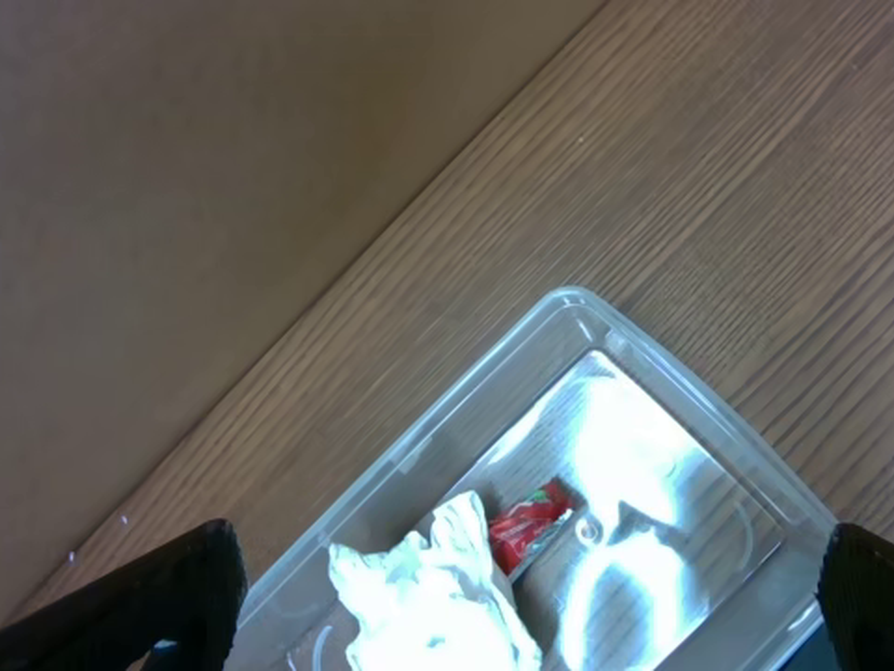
Input: The gripper should point straight at the napkin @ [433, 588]. How far must it move in each in-plane direction?
Output: 5.3 cm to the left; 19.0 cm down.
Input: Robot, how far forward along the gripper's pointing direction is the red wrapper from your fingertips?
Output: About 20.6 cm.
